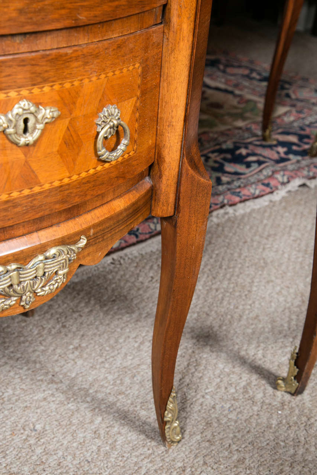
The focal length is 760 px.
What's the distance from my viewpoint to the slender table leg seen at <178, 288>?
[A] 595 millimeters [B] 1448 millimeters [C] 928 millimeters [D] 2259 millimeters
C
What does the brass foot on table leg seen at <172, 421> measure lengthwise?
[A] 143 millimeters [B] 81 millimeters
B
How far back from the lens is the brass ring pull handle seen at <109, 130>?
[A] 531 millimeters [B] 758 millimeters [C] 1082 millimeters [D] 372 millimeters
B
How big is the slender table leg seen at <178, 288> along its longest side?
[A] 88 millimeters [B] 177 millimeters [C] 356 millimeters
C
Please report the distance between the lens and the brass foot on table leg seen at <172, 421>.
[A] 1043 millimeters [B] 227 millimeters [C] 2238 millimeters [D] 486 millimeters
A
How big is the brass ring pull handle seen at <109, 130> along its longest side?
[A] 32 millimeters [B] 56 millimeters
B
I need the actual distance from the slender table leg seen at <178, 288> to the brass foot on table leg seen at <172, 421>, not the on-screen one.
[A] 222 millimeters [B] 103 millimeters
A
